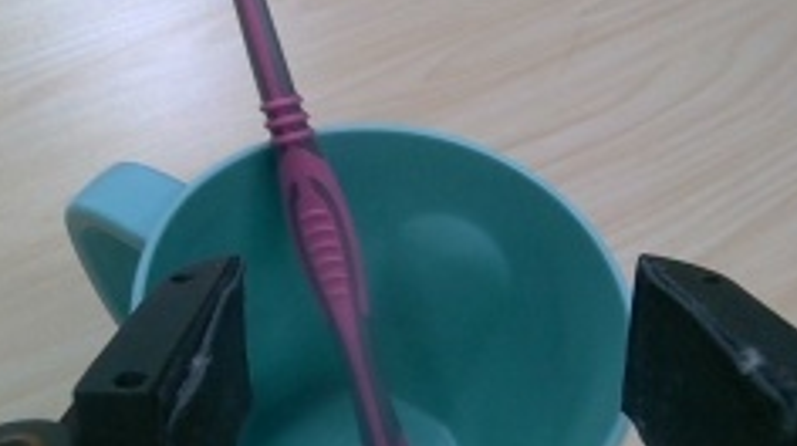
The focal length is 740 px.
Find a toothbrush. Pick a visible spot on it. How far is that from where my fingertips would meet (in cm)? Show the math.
Where the fingertips would meet: pixel (431, 312), depth ≈ 11.4 cm
Toothbrush: pixel (322, 238), depth ≈ 14.9 cm
Forward = object depth − fingertip depth = 14.9 − 11.4 = 3.5 cm
Right of the fingertips ≈ -1.9 cm
Down from the fingertips ≈ -1.3 cm
Straight-line distance = √(forward² + right² + down²) = √(3.5² + (-1.9)² + (-1.3)²) = 4.2 cm
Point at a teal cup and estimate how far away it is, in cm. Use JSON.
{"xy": [494, 275], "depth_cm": 16.8}
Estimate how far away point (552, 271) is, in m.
0.152
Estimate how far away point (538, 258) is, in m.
0.155
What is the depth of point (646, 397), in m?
0.095
